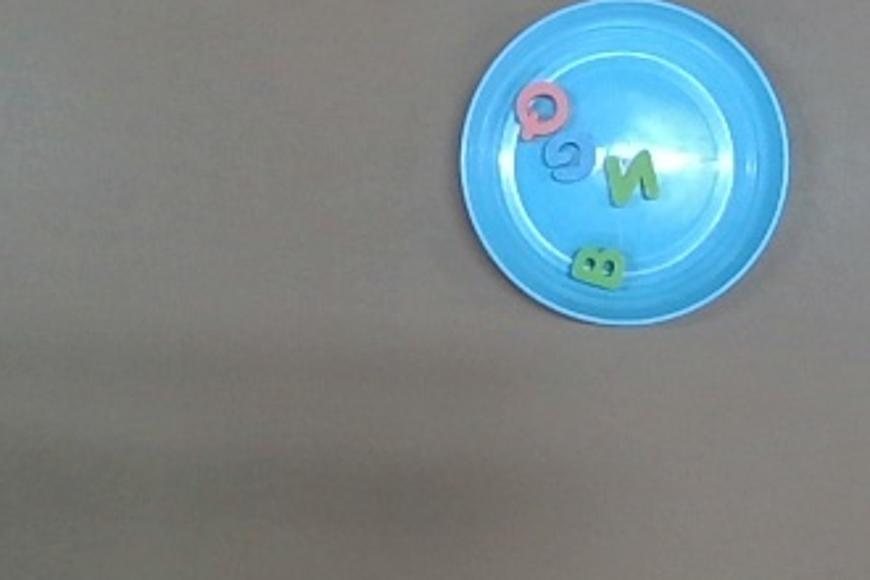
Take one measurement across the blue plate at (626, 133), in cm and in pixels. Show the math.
Real size ≈ 19.7 cm
Opposite edges: (462, 160), (786, 160)
Size in pixels = 786 − 462 = 324 px
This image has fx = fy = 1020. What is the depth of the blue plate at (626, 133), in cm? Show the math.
Depth = focal length × real size / size in pixels = 1020 × 19.7 / 324 = 62.0 cm
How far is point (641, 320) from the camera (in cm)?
61.6
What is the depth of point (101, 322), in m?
0.639
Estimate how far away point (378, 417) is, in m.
0.640
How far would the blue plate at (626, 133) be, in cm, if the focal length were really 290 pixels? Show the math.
Depth = focal length × real size / size in pixels = 290 × 19.7 / 324 = 17.6 cm
